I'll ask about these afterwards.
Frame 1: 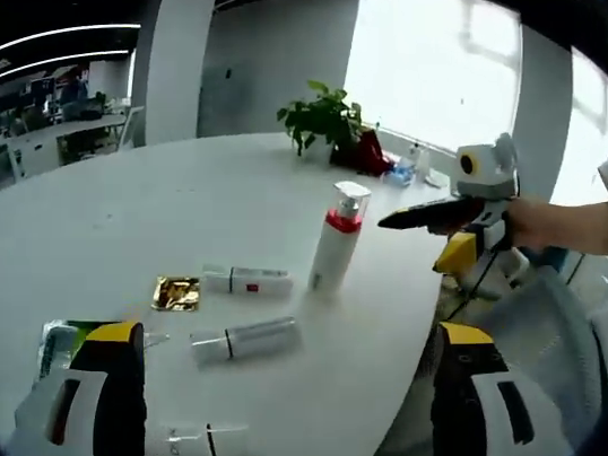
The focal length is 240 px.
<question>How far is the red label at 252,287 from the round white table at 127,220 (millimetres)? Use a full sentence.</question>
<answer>The red label at 252,287 and the round white table at 127,220 sit about 316 mm from each other.</answer>
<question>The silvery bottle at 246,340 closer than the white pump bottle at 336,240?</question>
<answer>yes</answer>
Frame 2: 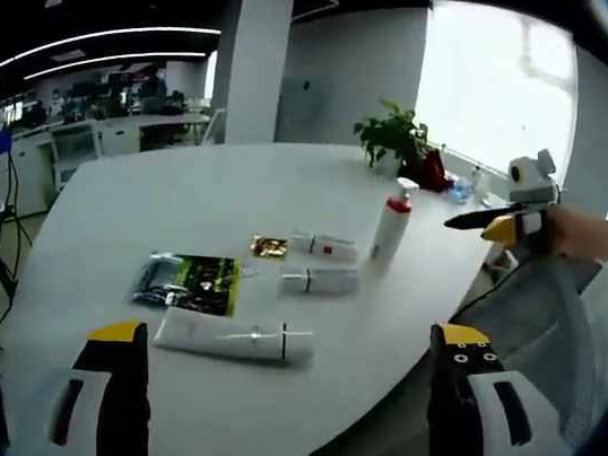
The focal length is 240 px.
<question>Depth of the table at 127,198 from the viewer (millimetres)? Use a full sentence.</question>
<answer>Relative to the camera, the table at 127,198 sits at a depth of 501 mm.</answer>
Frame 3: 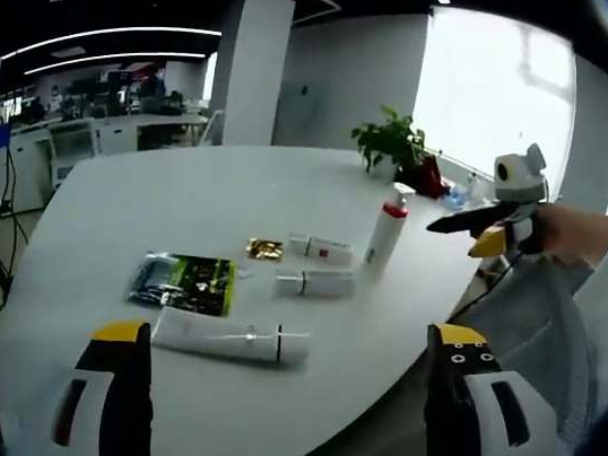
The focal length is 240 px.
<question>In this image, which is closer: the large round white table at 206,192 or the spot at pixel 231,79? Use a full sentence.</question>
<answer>Of the large round white table at 206,192 and the spot at pixel 231,79, the one in front from the camera's view is the large round white table at 206,192.</answer>
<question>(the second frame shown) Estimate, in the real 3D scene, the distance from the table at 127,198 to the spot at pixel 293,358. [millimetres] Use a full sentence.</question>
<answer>The actual distance between the table at 127,198 and the spot at pixel 293,358 is close to 568 mm.</answer>
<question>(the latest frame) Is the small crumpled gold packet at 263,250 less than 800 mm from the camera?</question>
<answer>yes</answer>
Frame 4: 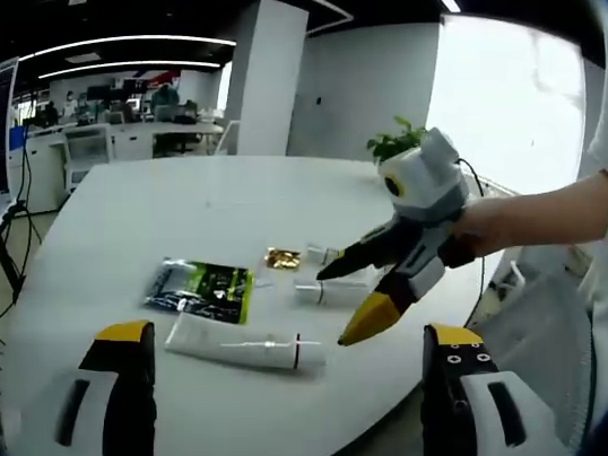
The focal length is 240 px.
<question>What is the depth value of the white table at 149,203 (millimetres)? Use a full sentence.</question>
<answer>The estimated depth of the white table at 149,203 from the camera is 532 mm.</answer>
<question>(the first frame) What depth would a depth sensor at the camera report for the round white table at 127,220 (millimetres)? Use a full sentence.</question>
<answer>The z-distance from the camera to the round white table at 127,220 is 392 mm.</answer>
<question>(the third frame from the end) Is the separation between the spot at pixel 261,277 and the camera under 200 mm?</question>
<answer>no</answer>
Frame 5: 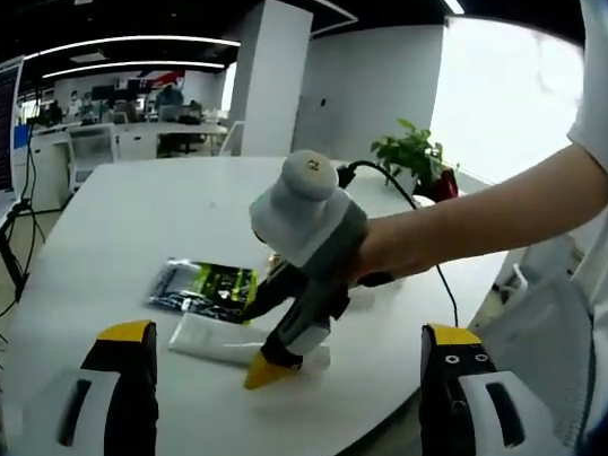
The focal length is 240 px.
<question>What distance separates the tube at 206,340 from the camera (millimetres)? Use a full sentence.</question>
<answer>Looking through the camera, the tube at 206,340 is about 252 mm away.</answer>
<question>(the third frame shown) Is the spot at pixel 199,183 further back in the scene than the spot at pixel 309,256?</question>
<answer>yes</answer>
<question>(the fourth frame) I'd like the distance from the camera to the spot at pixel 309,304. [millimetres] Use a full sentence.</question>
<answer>From the lens, the spot at pixel 309,304 is about 349 mm away.</answer>
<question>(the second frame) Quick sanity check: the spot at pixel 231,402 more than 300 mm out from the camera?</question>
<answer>no</answer>
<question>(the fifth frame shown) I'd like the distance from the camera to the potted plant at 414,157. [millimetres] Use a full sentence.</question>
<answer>Seen from the camera, the potted plant at 414,157 lies at a depth of 964 mm.</answer>
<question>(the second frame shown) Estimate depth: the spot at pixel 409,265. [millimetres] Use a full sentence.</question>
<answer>Looking through the camera, the spot at pixel 409,265 is about 455 mm away.</answer>
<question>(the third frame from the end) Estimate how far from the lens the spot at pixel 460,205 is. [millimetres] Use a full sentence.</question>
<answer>From the lens, the spot at pixel 460,205 is about 952 mm away.</answer>
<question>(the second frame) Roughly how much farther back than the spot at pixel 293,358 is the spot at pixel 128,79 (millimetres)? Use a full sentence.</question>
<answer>The front-to-back separation from the spot at pixel 293,358 back to the spot at pixel 128,79 is 2828 mm.</answer>
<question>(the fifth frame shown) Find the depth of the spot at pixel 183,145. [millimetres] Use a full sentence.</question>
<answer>The distance from the camera to the spot at pixel 183,145 is 2957 mm.</answer>
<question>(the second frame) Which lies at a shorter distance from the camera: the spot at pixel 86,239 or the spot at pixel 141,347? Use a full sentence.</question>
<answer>Between the spot at pixel 86,239 and the spot at pixel 141,347, the one more in the foreground is the spot at pixel 141,347.</answer>
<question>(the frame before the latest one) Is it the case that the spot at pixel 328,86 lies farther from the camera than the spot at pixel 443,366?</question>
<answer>yes</answer>
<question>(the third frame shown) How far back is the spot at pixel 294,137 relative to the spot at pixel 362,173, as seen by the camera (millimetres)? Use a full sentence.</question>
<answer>Relative to the spot at pixel 362,173, the spot at pixel 294,137 is further back by 2514 mm.</answer>
